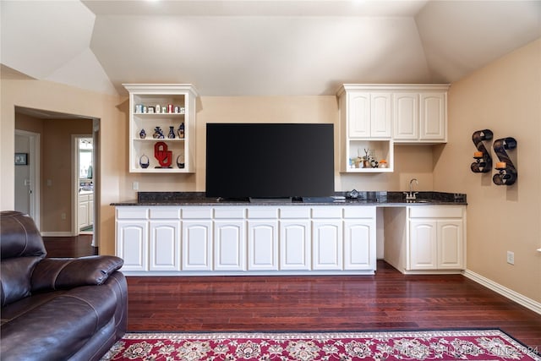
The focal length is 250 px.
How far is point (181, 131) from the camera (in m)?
3.69
